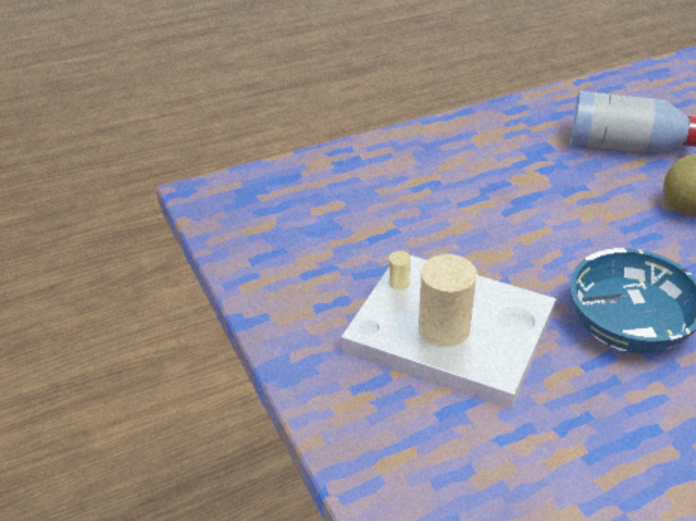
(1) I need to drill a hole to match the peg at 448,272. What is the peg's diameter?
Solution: 4.1 centimetres
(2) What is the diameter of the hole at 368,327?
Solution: 1.7 centimetres
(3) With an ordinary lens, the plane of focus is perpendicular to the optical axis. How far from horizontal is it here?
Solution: 49°
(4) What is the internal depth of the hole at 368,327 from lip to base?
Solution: 0.5 centimetres
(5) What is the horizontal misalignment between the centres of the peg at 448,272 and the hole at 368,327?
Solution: 5.9 centimetres
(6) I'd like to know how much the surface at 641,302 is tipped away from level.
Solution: 0°
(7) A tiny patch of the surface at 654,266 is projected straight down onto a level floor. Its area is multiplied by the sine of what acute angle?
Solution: 19°
